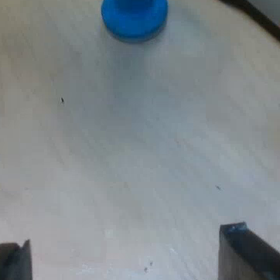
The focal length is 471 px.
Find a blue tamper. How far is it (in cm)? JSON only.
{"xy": [134, 4], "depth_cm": 34.2}
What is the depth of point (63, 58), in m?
0.365
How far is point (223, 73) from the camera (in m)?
0.349
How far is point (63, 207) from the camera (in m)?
0.322
